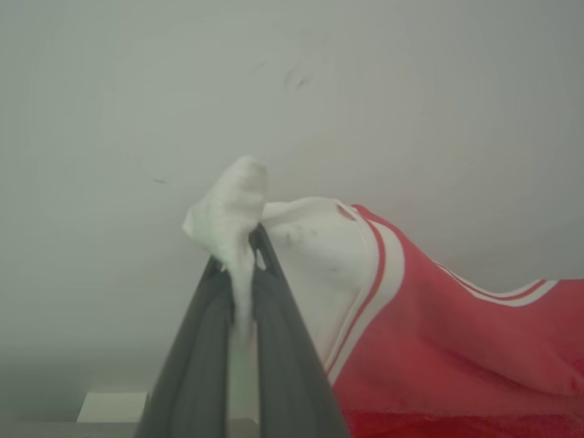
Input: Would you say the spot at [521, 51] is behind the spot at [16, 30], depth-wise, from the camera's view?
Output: Yes.
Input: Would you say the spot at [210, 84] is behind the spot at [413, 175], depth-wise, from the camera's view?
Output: No.
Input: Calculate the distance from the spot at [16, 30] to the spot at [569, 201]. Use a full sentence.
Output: The distance from the spot at [16, 30] to the spot at [569, 201] is 20.4 inches.
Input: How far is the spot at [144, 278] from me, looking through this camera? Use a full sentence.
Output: The spot at [144, 278] has a depth from the camera of 11.3 inches.
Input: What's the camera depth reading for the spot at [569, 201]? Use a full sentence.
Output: Looking through the camera, the spot at [569, 201] is about 12.5 inches away.
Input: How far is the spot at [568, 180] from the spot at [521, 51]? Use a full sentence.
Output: Going straight from the spot at [568, 180] to the spot at [521, 51] covers 5.6 inches.
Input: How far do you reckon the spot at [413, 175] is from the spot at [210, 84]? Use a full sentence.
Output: In the real scene, the spot at [413, 175] and the spot at [210, 84] are separated by 7.7 inches, point to point.
